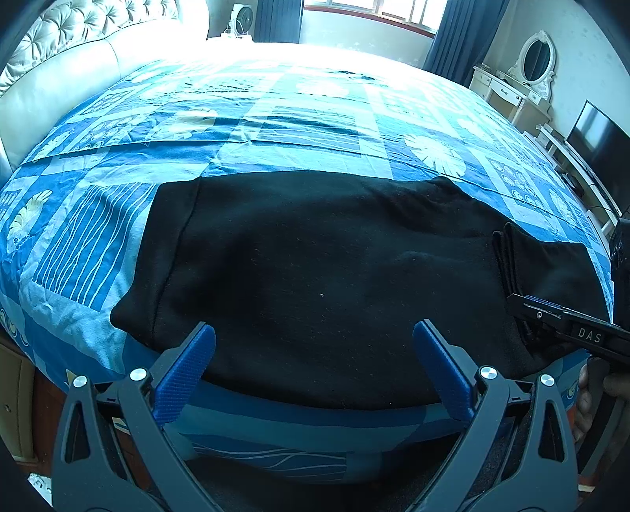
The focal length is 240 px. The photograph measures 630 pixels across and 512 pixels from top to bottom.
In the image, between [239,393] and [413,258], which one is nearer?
[239,393]

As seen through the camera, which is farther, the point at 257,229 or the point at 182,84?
the point at 182,84

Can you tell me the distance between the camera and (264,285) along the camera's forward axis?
0.492 ft

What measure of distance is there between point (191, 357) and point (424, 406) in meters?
0.153

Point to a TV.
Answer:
(598, 146)

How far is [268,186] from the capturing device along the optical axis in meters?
0.196

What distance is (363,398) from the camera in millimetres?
122

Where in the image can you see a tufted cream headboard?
(59,51)

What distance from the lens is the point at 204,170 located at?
0.249 m

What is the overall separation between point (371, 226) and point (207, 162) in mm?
208

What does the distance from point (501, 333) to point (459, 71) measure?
3411 mm

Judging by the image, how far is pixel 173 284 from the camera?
142 mm

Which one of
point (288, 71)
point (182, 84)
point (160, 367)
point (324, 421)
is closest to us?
point (160, 367)

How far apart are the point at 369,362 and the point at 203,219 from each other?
0.157 m

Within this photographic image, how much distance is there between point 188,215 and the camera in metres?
0.177

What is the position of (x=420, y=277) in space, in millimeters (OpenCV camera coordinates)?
(82, 18, 174)

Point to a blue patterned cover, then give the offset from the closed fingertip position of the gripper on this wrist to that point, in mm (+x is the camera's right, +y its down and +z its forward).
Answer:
(275, 118), offset (-63, -252, 212)

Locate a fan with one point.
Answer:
(240,19)

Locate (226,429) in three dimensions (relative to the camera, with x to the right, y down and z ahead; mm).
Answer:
(-62, 123, 129)

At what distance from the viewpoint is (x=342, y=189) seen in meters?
0.207

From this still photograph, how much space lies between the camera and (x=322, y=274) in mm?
159
